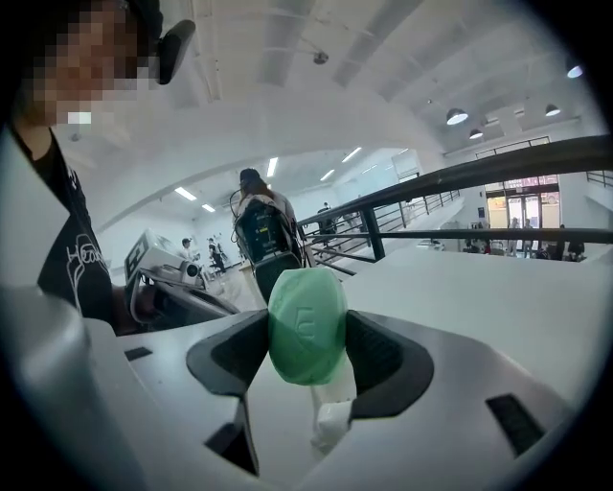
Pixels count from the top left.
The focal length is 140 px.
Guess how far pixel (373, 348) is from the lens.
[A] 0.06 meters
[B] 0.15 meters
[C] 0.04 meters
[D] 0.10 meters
A
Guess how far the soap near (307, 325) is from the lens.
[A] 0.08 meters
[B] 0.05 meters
A
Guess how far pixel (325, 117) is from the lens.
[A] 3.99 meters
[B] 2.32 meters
B
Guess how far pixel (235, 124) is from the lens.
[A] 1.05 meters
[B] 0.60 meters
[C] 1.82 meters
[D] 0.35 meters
C
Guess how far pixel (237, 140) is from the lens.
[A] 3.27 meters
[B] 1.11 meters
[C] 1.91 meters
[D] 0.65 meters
C
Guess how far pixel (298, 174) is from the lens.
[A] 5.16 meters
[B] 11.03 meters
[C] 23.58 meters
A
